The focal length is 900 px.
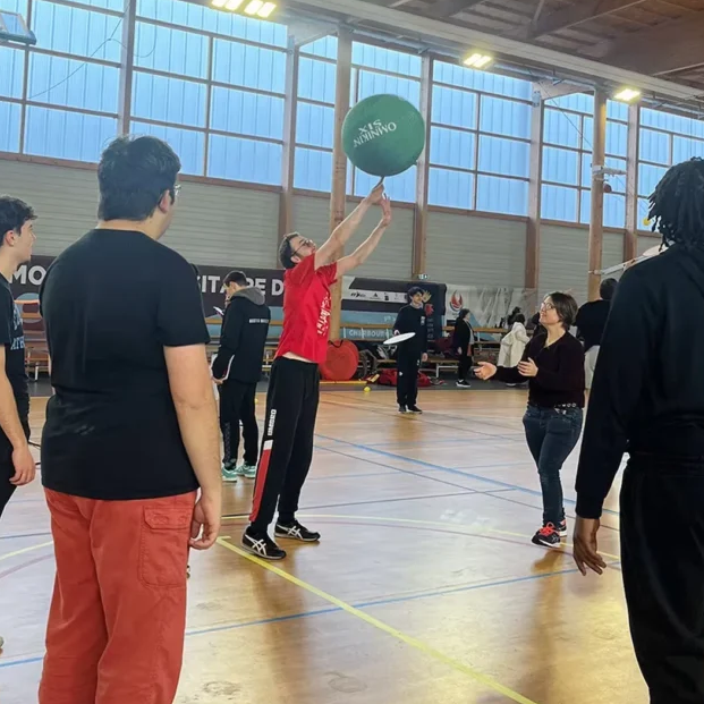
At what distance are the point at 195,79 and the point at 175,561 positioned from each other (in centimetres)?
1675

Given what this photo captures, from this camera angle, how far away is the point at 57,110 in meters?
16.2

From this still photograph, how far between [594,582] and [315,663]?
171cm

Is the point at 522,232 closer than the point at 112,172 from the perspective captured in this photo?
No

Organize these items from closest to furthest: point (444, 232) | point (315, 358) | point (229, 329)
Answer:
point (315, 358), point (229, 329), point (444, 232)

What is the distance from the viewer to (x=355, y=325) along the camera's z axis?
1836 centimetres

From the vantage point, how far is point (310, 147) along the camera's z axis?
18.8m

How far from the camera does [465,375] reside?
17589 mm

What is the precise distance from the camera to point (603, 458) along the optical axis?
2.01 m

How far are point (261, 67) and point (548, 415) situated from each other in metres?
14.9

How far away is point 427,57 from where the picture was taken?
779 inches

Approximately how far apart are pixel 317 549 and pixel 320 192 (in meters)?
14.8

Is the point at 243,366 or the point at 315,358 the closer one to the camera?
the point at 315,358

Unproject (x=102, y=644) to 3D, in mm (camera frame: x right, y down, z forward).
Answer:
(-554, 649, 1981)

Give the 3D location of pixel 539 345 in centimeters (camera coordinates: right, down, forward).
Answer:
(103, -4, 494)

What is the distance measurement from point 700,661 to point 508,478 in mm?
5218

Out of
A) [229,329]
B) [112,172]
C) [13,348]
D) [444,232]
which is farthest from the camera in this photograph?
[444,232]

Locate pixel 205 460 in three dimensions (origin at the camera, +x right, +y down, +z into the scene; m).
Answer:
(-0.32, 0.24, 1.94)

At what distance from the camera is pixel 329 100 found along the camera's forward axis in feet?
62.1

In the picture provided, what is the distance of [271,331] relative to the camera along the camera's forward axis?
1815cm

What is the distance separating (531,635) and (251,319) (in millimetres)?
3650

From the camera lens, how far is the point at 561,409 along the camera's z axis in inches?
190

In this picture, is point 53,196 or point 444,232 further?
point 444,232
